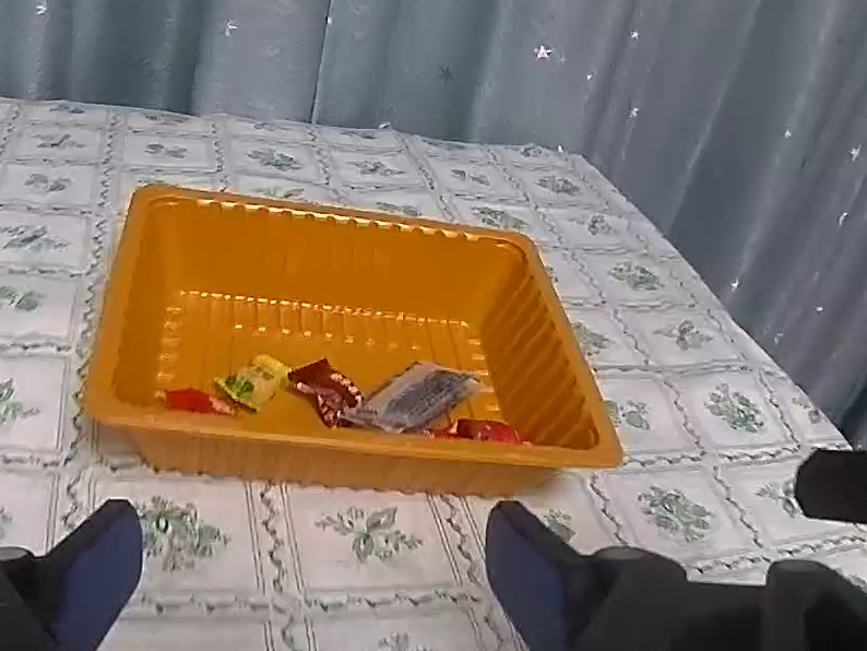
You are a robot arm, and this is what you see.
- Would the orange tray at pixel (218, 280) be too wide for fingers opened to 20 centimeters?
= yes
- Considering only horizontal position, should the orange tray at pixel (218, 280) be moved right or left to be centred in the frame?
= right
